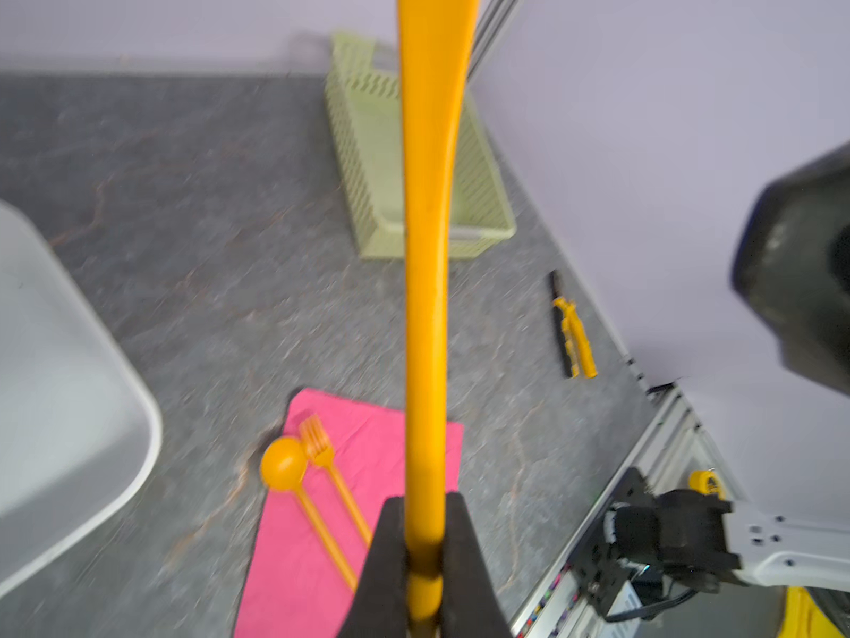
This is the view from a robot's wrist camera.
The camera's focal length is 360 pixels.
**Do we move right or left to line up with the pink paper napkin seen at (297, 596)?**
left

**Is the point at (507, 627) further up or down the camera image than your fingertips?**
down

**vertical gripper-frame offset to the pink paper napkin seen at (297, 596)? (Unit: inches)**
down 9.9

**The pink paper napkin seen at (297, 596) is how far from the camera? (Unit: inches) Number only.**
12.1

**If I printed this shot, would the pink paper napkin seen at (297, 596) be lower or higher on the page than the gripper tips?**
lower

